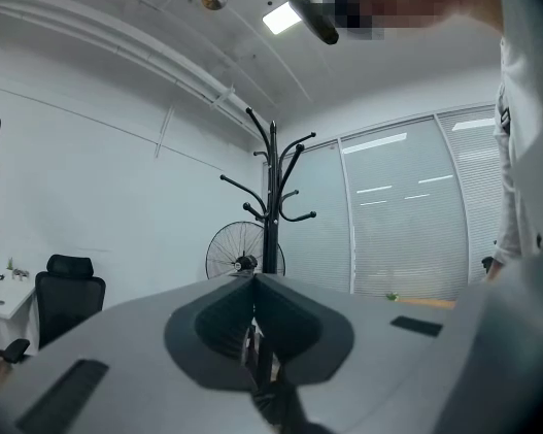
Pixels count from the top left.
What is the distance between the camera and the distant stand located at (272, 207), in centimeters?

49.7 centimeters

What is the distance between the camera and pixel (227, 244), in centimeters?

131.2 centimeters

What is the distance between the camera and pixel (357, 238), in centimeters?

139.5 centimeters

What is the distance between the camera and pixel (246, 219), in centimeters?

218.2 centimeters

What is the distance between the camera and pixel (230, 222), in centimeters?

193.4 centimeters

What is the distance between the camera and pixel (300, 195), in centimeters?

178.0 centimeters

